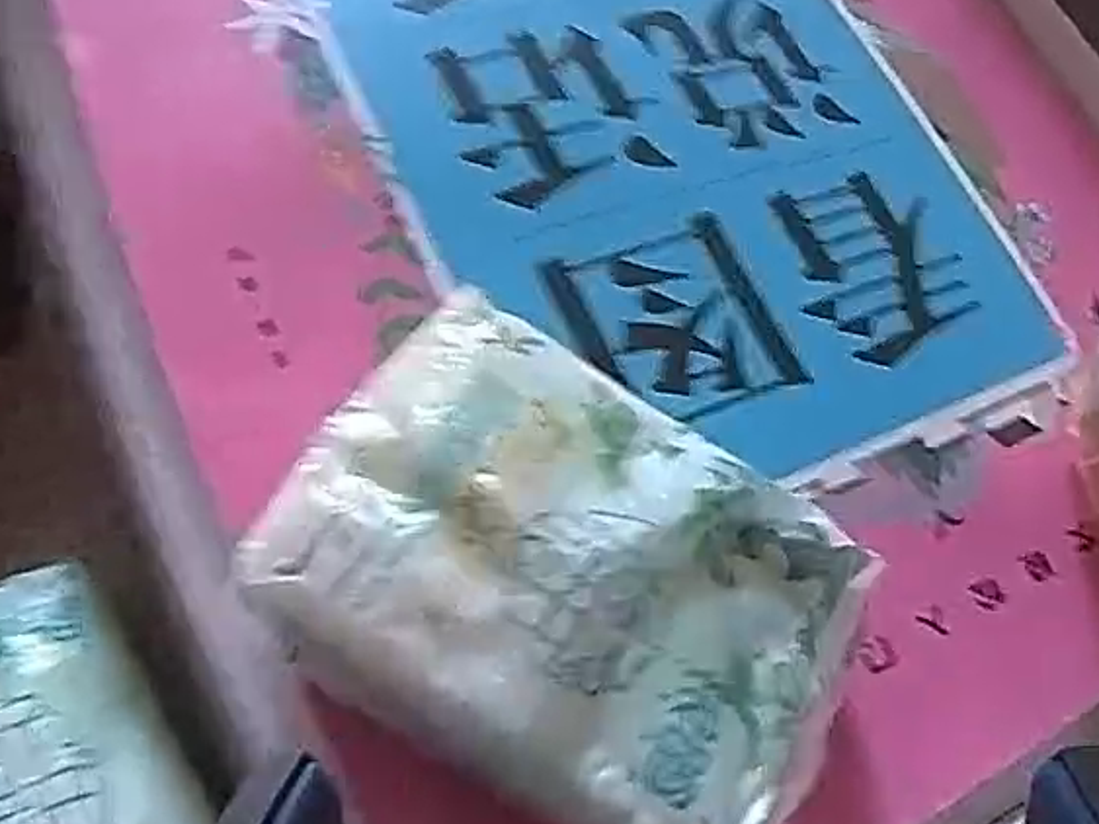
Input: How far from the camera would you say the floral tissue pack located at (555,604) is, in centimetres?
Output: 14.5 cm
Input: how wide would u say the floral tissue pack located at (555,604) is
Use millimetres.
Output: 79 mm
